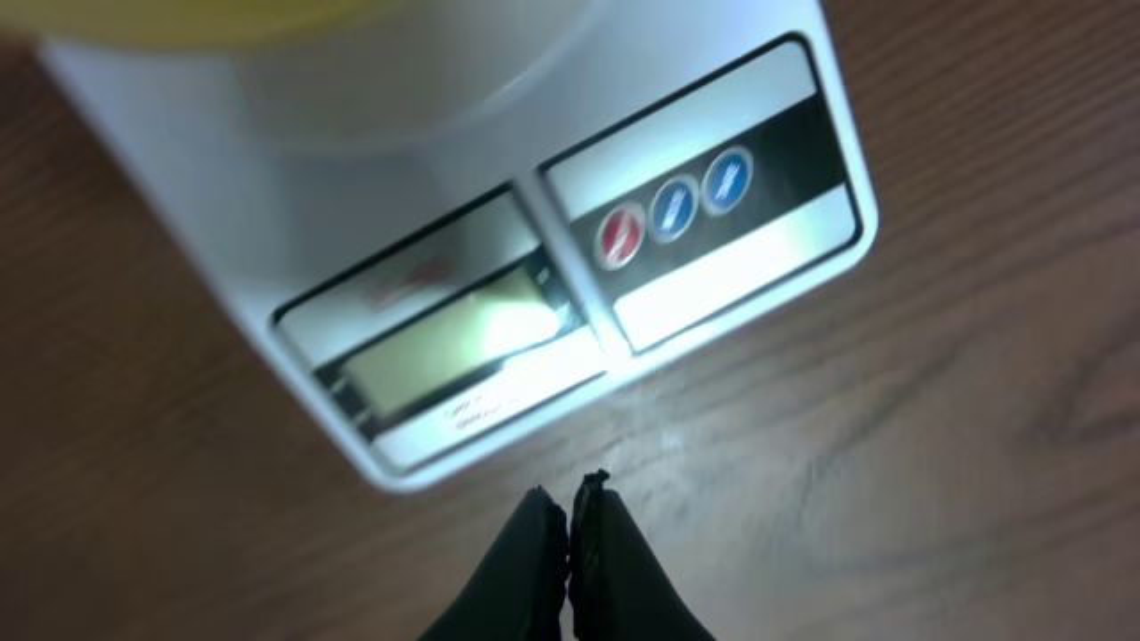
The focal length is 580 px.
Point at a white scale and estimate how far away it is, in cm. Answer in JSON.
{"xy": [460, 273], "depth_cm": 13.8}
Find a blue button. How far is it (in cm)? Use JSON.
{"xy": [725, 184], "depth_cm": 13.9}
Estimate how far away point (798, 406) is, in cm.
17.7
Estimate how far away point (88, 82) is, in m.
0.119
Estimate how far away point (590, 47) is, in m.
0.124
